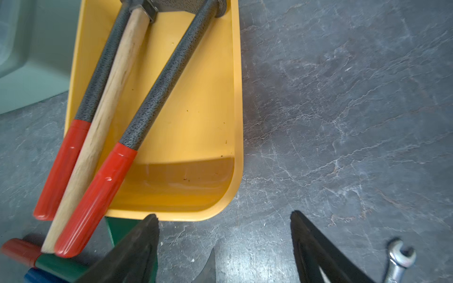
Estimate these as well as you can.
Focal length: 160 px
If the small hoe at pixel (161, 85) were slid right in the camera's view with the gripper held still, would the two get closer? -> yes
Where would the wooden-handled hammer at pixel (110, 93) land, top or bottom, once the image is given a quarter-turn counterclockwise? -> bottom
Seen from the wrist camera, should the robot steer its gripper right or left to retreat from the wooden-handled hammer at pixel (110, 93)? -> right
